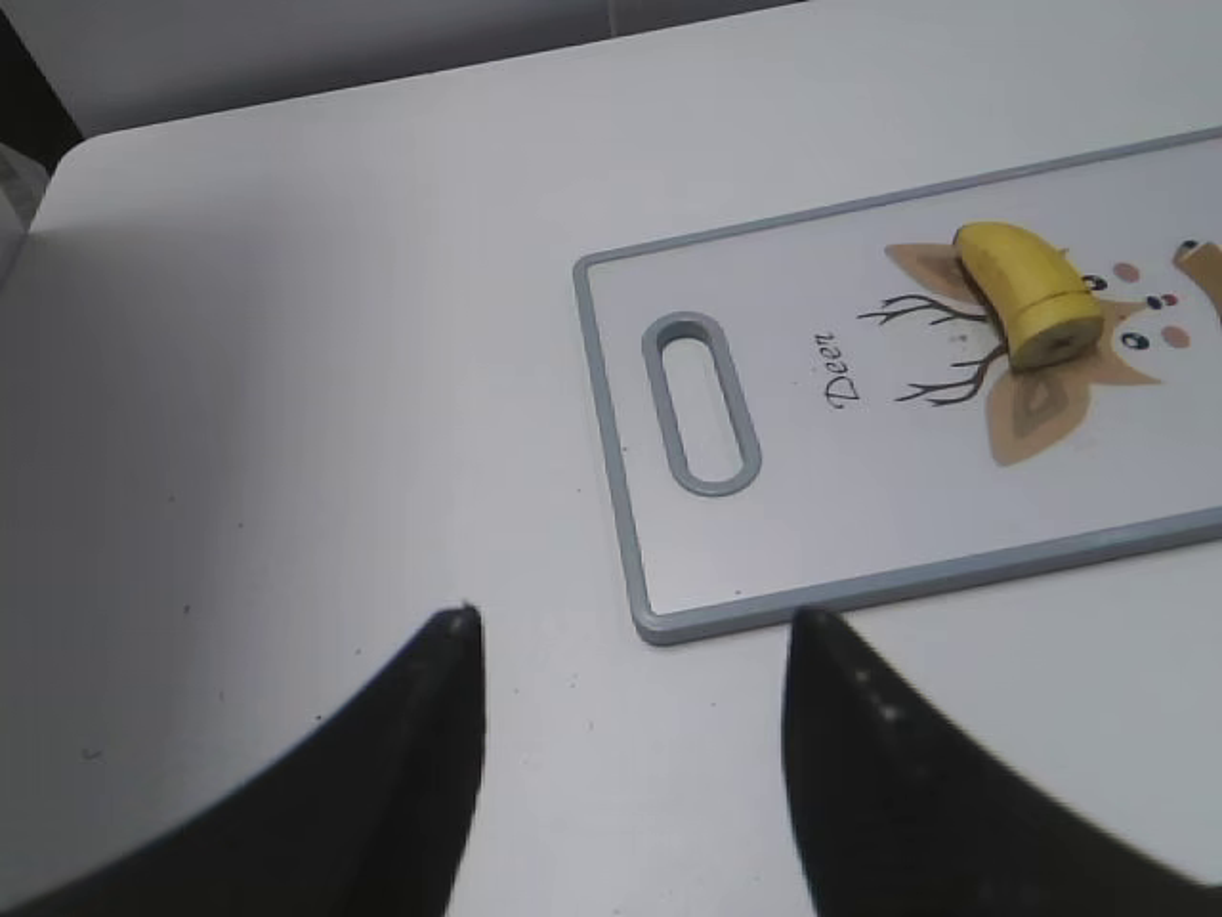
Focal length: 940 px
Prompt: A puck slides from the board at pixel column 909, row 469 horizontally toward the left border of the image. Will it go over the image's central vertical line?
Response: yes

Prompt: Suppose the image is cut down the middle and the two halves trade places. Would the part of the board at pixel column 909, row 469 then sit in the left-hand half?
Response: yes

